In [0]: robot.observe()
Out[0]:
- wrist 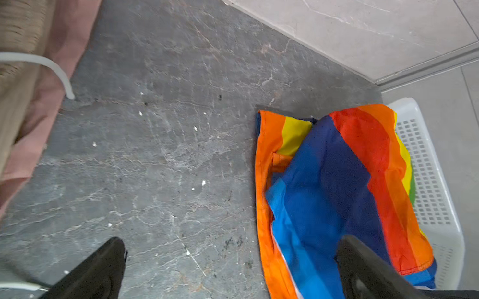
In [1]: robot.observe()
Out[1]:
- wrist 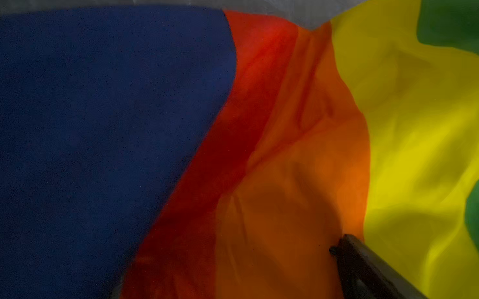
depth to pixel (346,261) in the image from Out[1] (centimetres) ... 9.3
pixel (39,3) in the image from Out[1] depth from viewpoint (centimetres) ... 6.2
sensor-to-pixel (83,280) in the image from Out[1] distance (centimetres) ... 7.2
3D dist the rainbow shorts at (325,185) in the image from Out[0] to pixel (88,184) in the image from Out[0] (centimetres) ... 31.8
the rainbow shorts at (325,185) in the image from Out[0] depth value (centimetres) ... 35.3
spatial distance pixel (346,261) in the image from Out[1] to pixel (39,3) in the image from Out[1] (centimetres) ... 13.9
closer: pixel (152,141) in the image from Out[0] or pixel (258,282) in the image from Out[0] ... pixel (152,141) in the image from Out[0]
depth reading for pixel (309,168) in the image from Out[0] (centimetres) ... 35.3
